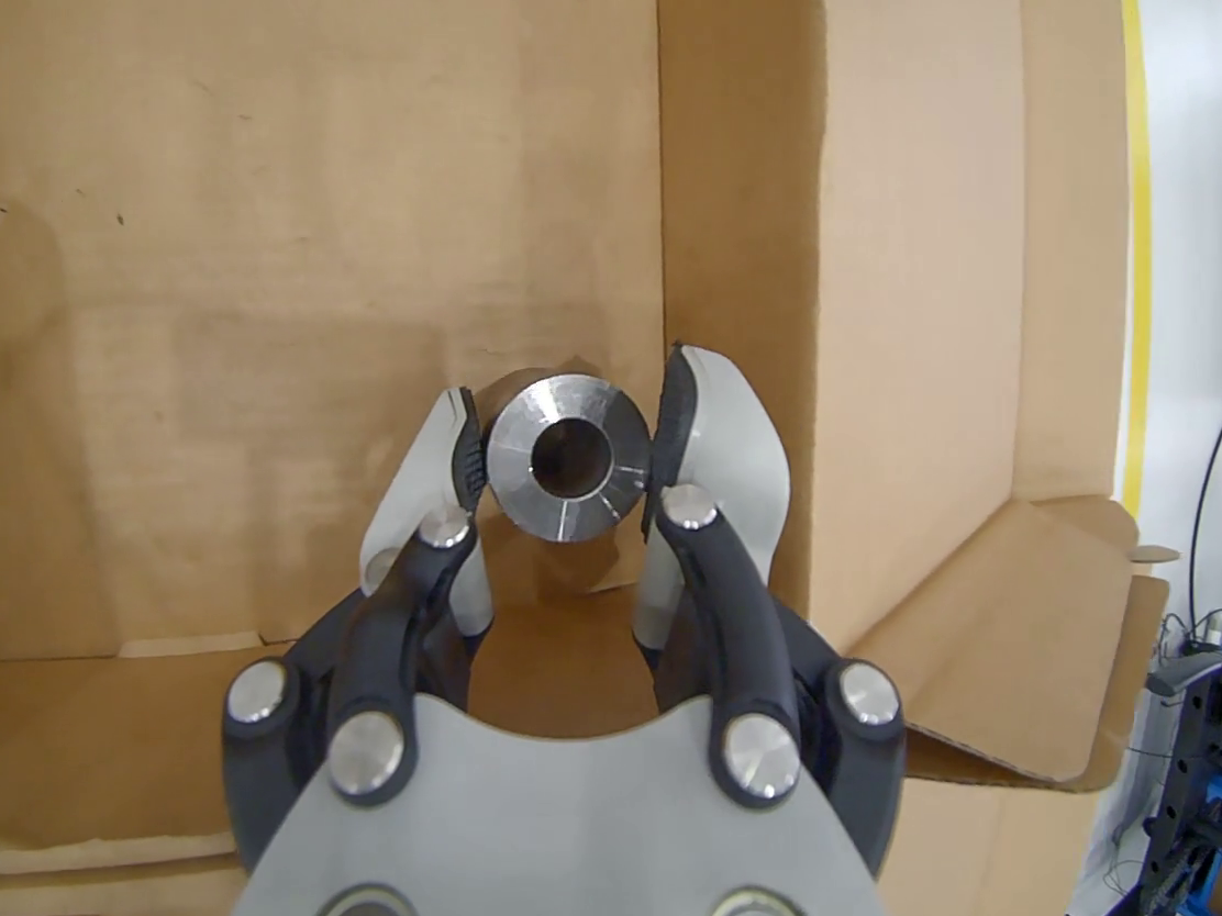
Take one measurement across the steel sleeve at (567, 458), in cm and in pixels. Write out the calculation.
Actual size ≈ 3.7 cm
Edges: (567, 375), (567, 543)
Size in pixels = 543 - 375 = 168 px
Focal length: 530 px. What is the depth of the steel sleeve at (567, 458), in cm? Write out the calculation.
Distance = focal length * actual size / size in pixels = 530 * 3.7 / 168 = 11.7 cm
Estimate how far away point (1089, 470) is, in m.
0.254
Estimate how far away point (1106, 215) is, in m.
0.239
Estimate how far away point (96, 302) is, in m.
0.133
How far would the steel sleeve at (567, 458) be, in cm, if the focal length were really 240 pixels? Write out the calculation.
Distance = focal length * actual size / size in pixels = 240 * 3.7 / 168 = 5.3 cm
